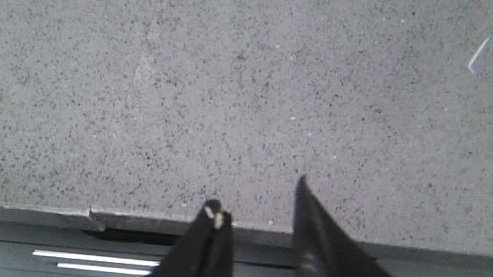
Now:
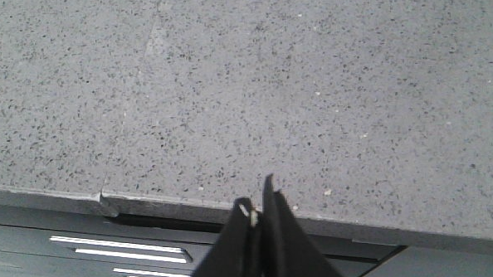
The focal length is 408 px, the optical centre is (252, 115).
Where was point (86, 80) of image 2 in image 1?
[78, 103]
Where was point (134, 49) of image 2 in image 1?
[123, 74]
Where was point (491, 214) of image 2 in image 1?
[445, 228]
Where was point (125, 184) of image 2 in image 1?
[113, 201]
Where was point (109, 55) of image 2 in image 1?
[99, 80]
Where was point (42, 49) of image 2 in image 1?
[36, 73]
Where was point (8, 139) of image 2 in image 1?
[2, 158]
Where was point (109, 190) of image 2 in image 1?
[98, 206]
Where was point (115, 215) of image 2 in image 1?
[102, 229]
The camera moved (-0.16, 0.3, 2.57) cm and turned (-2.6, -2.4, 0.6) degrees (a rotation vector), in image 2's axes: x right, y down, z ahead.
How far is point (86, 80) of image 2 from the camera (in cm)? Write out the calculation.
In image 1: (78, 103)
Lens distortion: small
Corrected for the turn = (78, 103) rotated by (2.6, 2.4, -0.6) degrees = (97, 86)
Shift in x = 97 - 86 = 11 px
Pixels from centre = 97 - 252 = -155 px
Depth = (focal length * move right - pixels from centre * move ahead) / shift = (408 * (-0.16) - (-155) * 2.57) / 11 = (-65.28 - (-398.35)) / 11 = 333.07 / 11 = 30.3 cm
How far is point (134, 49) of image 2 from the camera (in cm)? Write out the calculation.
In image 1: (123, 74)
Lens distortion: small
Corrected for the turn = (123, 74) rotated by (2.6, 2.4, -0.6) degrees = (140, 57)
Shift in y = 57 - 49 = 8 px, too small to triangulate
Depth by eye ≈ 30.7 cm
